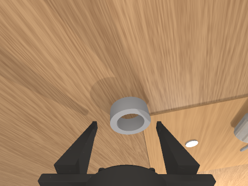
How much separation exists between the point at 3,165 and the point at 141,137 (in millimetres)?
244

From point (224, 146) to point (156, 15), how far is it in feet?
0.902

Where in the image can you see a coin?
[191, 143]

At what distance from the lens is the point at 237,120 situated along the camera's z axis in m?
0.188

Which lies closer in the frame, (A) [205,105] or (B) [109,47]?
(B) [109,47]

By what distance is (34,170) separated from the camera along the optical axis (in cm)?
25.0

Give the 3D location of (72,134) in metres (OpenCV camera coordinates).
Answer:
(-0.074, 0.059, 0.183)

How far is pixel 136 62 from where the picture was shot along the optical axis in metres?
0.119

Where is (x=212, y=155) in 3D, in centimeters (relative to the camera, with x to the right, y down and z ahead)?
(18.6, 13.2, 26.4)

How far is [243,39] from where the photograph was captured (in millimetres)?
112

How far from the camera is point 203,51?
0.117 metres

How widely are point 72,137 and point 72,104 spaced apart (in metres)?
0.070

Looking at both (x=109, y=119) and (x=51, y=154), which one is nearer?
(x=109, y=119)

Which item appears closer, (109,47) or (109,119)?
(109,47)

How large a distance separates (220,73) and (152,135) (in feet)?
0.403

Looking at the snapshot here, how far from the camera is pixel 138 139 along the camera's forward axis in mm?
206

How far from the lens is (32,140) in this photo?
0.185m

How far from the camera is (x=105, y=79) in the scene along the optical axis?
0.128 m
